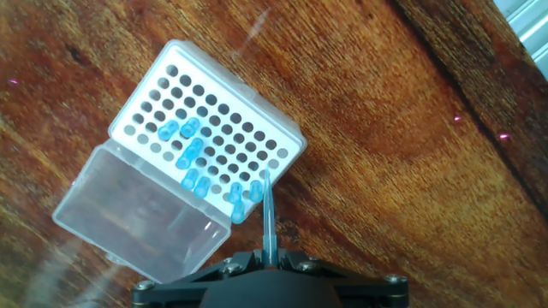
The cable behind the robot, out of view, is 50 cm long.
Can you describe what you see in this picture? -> Your gripper is holding a slender, translucent bluish piece at an open white rack with many holes and a few blue pieces in it, on a wooden surface.
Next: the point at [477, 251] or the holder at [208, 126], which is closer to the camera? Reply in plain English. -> The nearer to the camera, of the point at [477, 251] and the holder at [208, 126], is the holder at [208, 126].
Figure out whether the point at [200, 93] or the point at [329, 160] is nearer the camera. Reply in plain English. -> For the point at [329, 160] versus the point at [200, 93], closer to the camera is the point at [200, 93].
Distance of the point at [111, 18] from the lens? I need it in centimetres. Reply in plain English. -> The point at [111, 18] is at a depth of 29.8 centimetres.
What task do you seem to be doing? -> I seem to be placing a pipette tip into the rack or taking one out of it.
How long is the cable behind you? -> 50 cm
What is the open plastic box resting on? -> The open plastic box is resting on a brown wooden surface.
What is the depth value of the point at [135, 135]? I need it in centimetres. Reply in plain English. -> The distance between the lens and the point at [135, 135] is 27.0 centimetres.
